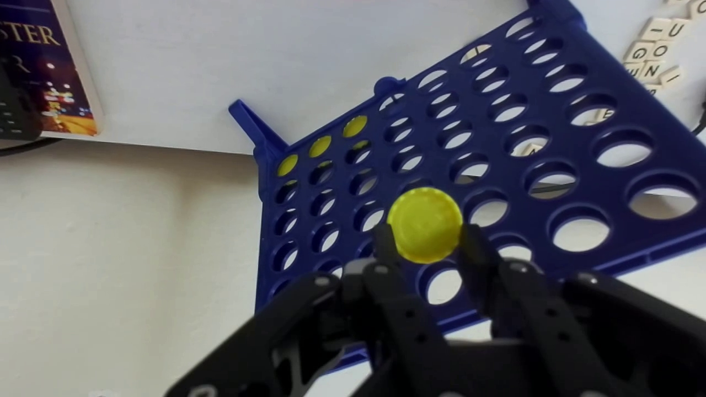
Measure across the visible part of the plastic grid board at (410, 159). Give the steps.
Actual size ≈ 27.7 cm
Edge pixels: (259, 179), (680, 124)
Size in pixels = √((680 − 259)² + (179 − 124)²) = 425 px
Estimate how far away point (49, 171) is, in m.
0.398
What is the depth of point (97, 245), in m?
0.369
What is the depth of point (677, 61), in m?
0.380
